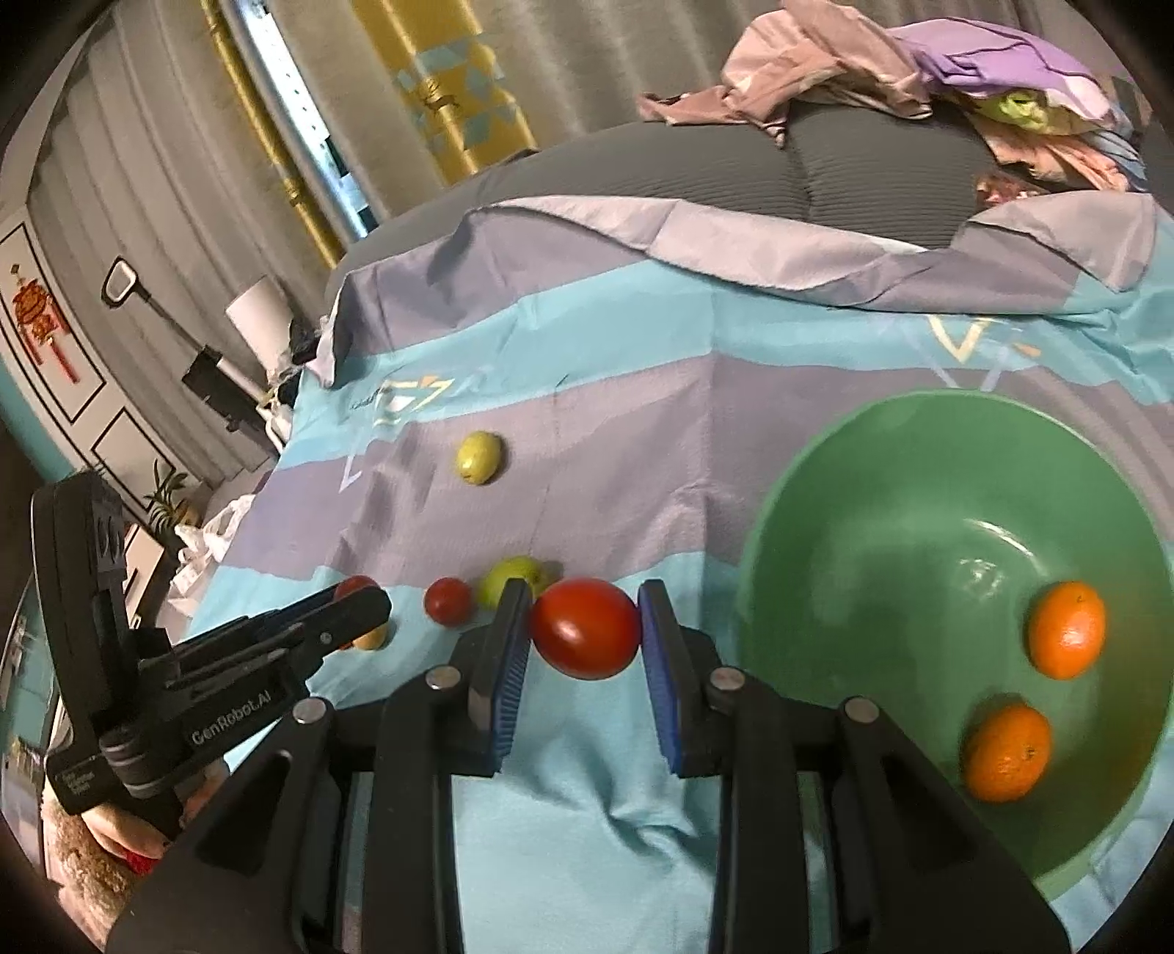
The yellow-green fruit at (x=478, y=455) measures 3.6 cm across.
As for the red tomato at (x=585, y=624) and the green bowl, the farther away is the green bowl.
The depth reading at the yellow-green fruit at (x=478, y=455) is 34.4 cm.
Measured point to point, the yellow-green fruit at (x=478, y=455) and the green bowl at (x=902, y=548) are 29.6 cm apart.
